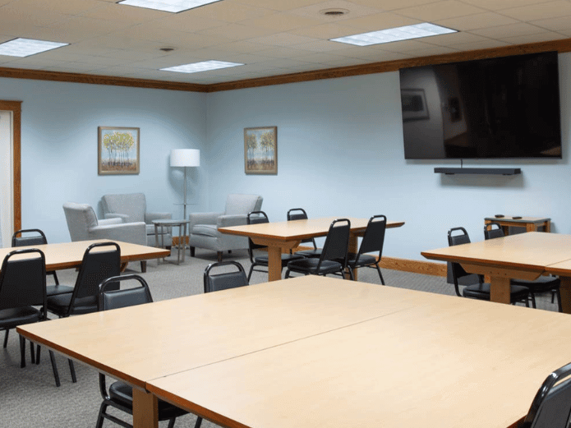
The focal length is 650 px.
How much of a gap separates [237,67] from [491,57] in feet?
10.8

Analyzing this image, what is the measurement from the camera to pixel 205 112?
1099cm

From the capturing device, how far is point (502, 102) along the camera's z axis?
23.8 ft

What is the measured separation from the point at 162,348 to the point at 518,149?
19.4 ft

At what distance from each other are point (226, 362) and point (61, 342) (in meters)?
0.64

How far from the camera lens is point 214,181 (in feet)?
35.8

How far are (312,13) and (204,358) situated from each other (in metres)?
3.98

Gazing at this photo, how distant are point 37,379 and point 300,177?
5.95 meters

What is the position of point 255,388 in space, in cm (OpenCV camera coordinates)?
(-9, 51, 188)

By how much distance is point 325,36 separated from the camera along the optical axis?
6.48 metres

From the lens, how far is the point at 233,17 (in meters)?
5.57

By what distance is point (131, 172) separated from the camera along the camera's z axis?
9917 millimetres

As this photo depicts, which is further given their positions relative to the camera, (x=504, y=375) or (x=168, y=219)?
(x=168, y=219)

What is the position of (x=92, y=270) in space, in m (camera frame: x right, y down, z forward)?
(-1.26, 0.37, 4.16)

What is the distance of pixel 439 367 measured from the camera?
2115 millimetres

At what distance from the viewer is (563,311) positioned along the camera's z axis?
4.87 metres

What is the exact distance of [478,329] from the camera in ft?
8.62

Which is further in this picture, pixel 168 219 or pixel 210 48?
pixel 168 219

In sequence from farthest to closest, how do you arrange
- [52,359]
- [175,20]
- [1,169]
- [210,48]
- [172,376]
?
[1,169] → [210,48] → [175,20] → [52,359] → [172,376]

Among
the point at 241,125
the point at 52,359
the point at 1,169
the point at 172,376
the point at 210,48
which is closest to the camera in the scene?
the point at 172,376

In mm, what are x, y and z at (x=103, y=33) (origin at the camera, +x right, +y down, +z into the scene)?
(-1761, -1754, 6174)

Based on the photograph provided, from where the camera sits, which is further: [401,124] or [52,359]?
[401,124]

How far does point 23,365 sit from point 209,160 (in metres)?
6.92
